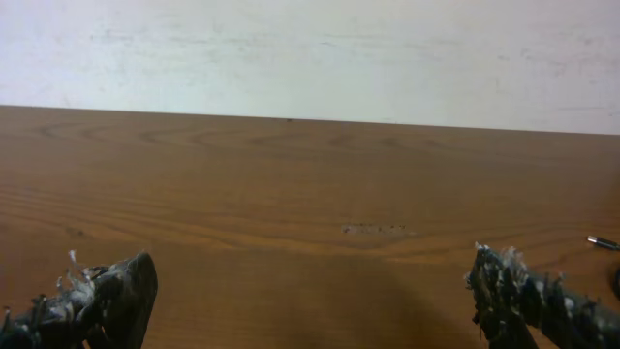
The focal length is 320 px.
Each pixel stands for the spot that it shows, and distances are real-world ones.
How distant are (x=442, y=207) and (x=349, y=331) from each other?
20.9 cm

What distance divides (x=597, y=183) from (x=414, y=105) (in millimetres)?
290

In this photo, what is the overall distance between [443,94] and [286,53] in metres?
0.29

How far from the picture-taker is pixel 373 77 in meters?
0.56

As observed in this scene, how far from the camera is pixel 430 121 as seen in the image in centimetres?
59.3

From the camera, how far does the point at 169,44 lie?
549 mm

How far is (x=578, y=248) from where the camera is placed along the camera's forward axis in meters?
0.33

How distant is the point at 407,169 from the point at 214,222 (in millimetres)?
281

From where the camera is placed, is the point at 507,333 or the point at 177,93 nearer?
the point at 507,333

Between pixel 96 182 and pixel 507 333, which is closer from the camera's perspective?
pixel 507 333

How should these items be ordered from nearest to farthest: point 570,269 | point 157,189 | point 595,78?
1. point 570,269
2. point 157,189
3. point 595,78

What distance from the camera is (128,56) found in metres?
0.57

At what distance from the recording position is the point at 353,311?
0.27 m

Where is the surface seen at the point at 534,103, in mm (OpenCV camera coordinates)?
(414, -127, 568)

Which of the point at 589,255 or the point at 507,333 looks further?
the point at 589,255

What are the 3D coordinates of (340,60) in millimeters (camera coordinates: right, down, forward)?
(58, -195, 546)

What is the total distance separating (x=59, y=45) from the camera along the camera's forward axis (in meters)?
0.57

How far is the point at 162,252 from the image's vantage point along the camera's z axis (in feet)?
1.05

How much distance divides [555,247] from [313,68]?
1.407 ft

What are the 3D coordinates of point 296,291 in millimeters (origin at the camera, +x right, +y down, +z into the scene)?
(-9, 107, 285)

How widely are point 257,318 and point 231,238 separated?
100 millimetres

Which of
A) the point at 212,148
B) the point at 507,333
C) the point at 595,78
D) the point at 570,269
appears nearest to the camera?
the point at 507,333

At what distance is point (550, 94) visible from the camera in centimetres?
55.9
